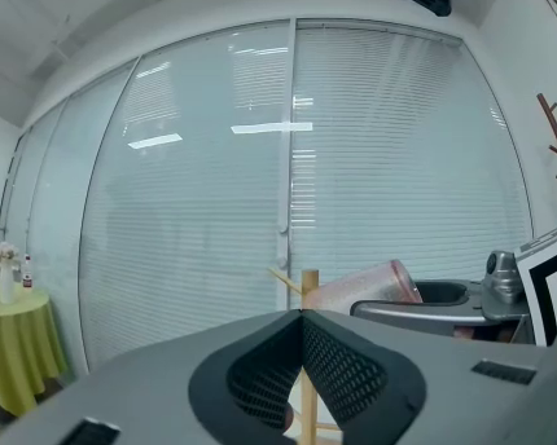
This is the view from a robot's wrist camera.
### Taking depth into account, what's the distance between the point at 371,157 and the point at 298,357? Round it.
About 0.67 metres

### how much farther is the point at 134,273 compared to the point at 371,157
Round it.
About 0.10 metres

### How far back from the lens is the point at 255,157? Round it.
About 0.68 metres

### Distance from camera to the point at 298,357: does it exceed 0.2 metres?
No

